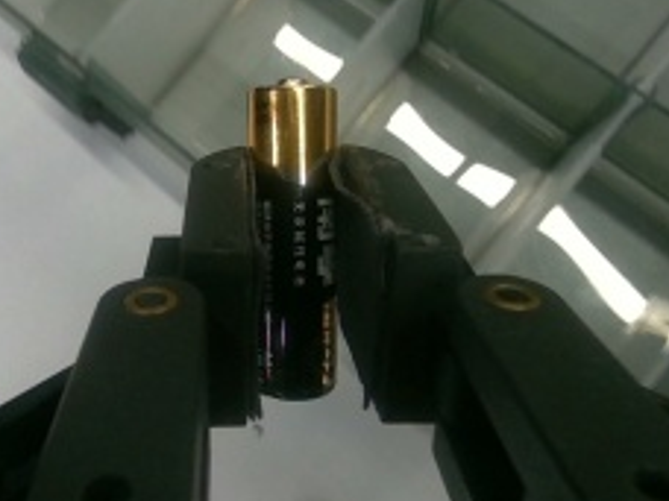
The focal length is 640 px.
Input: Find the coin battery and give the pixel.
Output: I don't see the coin battery anywhere in the frame.
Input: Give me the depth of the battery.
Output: 9.0 cm
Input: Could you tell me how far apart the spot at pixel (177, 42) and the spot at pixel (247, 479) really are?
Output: 11.3 cm
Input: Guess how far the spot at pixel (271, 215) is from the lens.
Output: 8.9 cm
